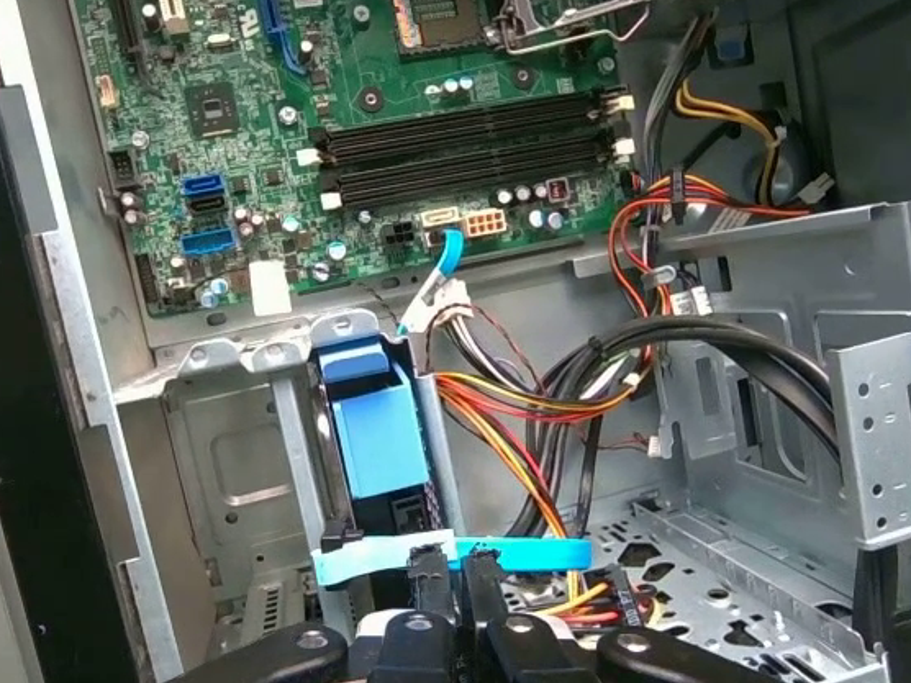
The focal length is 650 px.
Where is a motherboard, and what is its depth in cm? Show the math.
Pixel: (318, 107)
Edge pixels: (104, 127), (623, 127)
Apparent size = 623 − 104 = 519 px
Physical size ≈ 24.0 cm
Depth = focal length × physical size / apparent size = 650 × 24.0 / 519 = 30.1 cm
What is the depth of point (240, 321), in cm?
31.0
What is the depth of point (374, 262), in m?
0.311
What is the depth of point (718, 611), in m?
0.247
